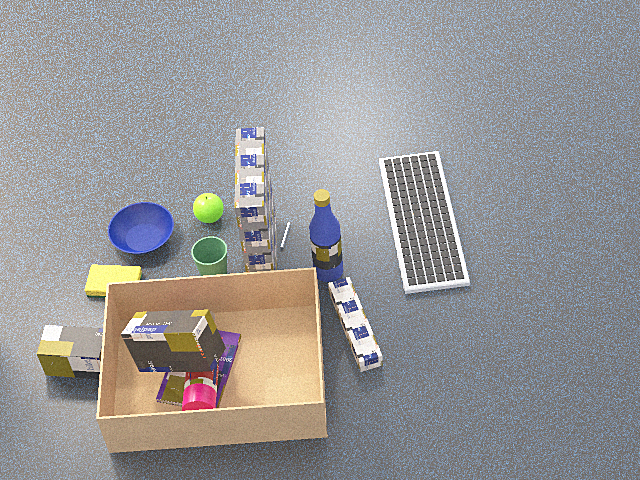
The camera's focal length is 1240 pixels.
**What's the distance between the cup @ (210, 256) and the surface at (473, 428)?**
0.64 m

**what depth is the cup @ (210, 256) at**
2.50 m

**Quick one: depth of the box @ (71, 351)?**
2.33 m

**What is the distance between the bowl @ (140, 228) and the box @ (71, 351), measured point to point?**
0.37 m

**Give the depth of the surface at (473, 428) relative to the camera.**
2.26 m

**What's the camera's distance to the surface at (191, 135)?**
2.77 m

